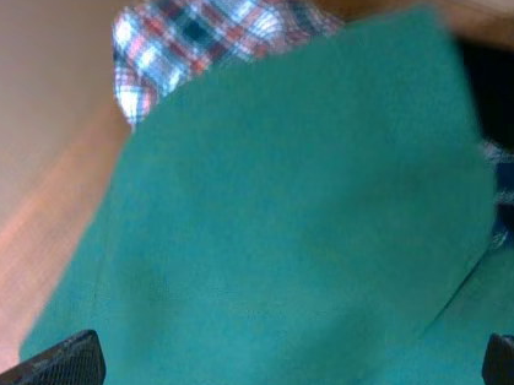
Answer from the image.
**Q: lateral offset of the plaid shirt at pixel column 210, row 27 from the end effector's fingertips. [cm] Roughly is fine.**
Left by 7 centimetres

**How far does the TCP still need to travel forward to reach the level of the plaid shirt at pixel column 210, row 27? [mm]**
246 millimetres

